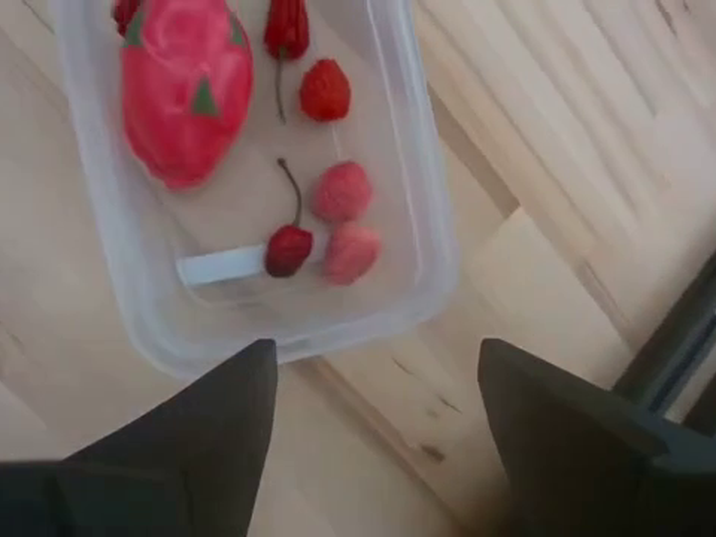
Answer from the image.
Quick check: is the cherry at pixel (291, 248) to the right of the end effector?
nope

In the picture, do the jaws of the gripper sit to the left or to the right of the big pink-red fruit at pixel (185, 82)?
right

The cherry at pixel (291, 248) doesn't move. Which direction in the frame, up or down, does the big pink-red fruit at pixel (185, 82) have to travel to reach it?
down

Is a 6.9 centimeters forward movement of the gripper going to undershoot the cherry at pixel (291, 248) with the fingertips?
yep

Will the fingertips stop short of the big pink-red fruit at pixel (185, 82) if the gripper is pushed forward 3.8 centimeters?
yep

